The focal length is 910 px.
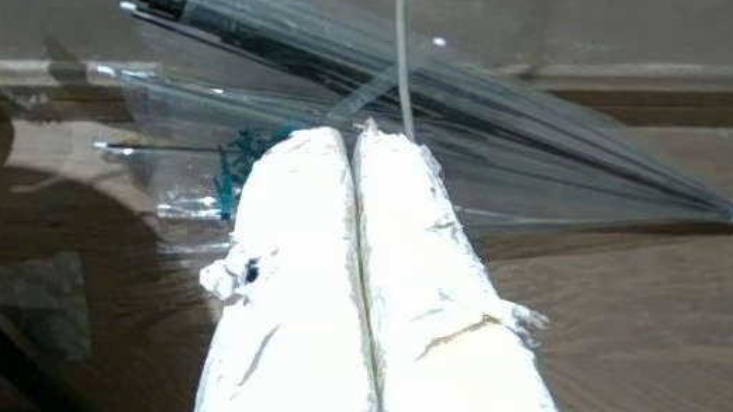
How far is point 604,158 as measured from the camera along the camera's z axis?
78.4 centimetres

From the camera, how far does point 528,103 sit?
2.510ft

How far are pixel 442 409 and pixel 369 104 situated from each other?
654mm

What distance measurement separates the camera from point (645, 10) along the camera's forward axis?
2.510 ft

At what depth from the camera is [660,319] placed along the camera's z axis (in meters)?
0.79

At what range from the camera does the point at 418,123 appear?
0.74 m

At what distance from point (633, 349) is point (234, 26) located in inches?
16.67

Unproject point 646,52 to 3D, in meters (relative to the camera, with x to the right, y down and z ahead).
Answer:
(0.239, -0.132, 0.816)

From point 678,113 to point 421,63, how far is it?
28.3 centimetres

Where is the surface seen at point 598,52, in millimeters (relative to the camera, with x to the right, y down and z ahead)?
(200, -134, 820)

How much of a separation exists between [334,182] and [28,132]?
2.667 feet

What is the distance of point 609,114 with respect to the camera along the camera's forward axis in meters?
0.88

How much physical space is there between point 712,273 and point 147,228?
496mm

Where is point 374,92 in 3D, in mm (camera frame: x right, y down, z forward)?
(4, -89, 719)

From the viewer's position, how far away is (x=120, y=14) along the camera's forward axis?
744 mm

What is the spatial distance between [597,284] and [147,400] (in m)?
0.40

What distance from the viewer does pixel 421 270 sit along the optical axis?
97mm

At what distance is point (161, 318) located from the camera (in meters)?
0.77
